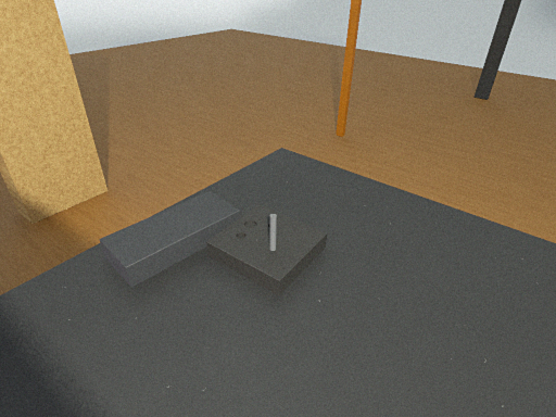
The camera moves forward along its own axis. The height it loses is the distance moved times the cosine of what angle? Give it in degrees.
~56 deg
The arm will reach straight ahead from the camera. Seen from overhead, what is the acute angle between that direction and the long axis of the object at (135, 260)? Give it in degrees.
~44 deg
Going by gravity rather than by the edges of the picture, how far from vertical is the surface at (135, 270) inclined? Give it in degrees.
~1 deg
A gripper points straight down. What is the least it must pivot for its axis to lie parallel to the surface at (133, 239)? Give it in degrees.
~90 deg
